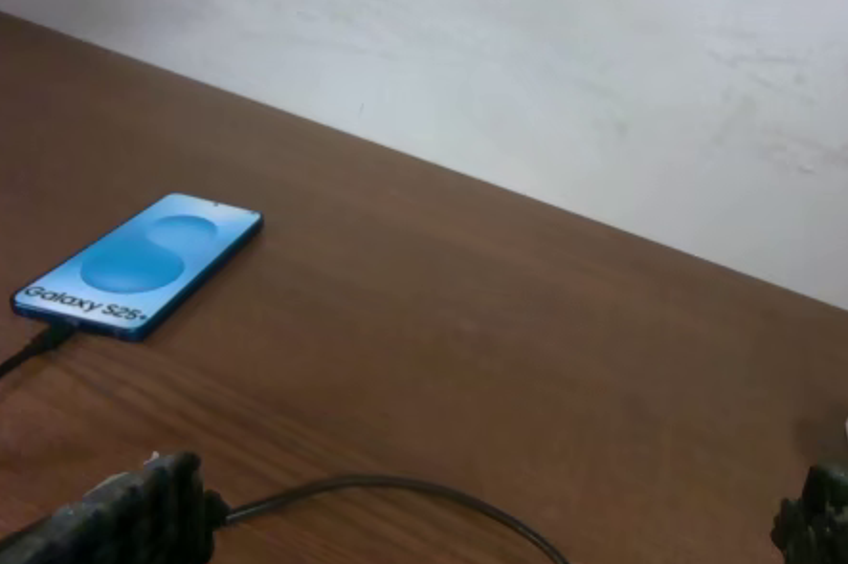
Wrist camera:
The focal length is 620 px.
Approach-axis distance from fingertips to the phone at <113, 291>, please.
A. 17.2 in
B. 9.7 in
B
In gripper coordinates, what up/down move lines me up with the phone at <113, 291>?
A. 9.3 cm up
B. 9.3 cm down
B
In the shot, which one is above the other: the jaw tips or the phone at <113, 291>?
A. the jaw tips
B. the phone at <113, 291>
B
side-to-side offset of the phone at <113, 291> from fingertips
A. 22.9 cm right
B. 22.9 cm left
B
